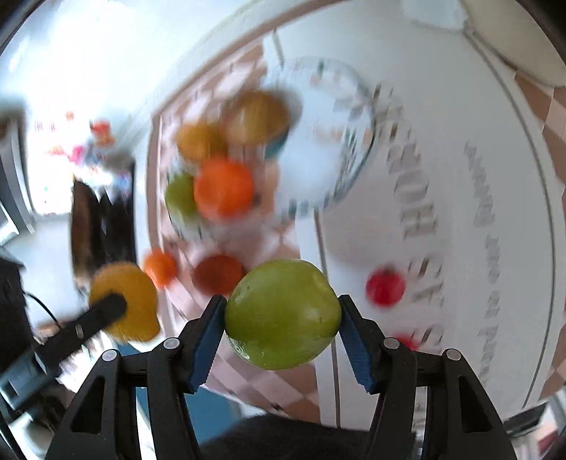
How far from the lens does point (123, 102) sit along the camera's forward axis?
0.332 meters

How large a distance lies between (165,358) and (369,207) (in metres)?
0.180

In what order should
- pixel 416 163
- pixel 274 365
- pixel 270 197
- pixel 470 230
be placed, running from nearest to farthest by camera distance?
pixel 274 365
pixel 470 230
pixel 416 163
pixel 270 197

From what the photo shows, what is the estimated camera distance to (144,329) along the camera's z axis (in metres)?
0.122

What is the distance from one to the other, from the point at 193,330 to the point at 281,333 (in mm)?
38

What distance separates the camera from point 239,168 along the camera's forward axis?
209mm

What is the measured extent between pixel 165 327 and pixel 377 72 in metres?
0.516

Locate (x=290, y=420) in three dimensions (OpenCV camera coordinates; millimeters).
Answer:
(11, 251, 219)

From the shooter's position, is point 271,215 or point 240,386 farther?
point 240,386

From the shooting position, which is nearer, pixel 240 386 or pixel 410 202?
pixel 410 202

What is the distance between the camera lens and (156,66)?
28.3 cm

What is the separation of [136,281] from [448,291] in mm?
240

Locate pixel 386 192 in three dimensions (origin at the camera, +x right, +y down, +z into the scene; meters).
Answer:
(0.087, -0.032, 0.175)

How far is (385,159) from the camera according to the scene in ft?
0.571

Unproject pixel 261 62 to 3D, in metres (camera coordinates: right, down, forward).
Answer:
(-0.029, -0.233, 0.249)

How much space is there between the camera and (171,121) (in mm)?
363

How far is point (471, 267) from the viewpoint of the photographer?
13.3 cm

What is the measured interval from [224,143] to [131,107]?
0.343 metres

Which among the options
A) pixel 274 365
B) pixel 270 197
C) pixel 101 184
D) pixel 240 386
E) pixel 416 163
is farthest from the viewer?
pixel 101 184

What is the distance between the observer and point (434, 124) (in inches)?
5.81

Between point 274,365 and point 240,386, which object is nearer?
point 274,365

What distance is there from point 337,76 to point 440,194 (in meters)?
0.137

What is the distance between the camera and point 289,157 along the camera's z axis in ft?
0.708
